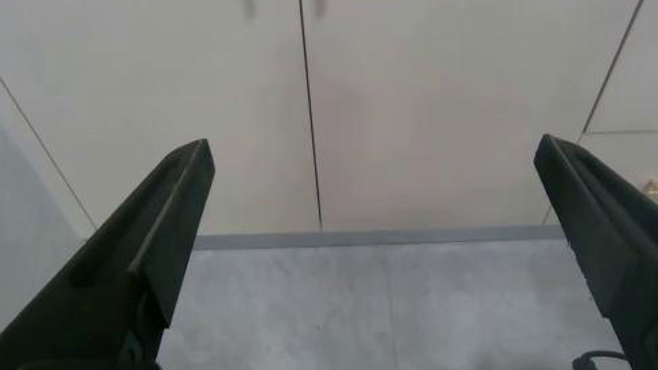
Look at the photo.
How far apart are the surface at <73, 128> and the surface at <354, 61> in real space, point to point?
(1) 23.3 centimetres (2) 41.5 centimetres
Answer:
2
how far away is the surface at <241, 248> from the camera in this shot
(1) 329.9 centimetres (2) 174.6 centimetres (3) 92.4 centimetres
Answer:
3
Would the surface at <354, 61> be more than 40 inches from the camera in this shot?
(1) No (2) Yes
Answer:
1
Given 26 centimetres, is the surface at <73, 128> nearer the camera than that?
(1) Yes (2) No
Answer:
2
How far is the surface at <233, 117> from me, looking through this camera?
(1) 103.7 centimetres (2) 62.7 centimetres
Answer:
2
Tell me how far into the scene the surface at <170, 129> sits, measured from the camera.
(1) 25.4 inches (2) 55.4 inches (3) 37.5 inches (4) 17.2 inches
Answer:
1
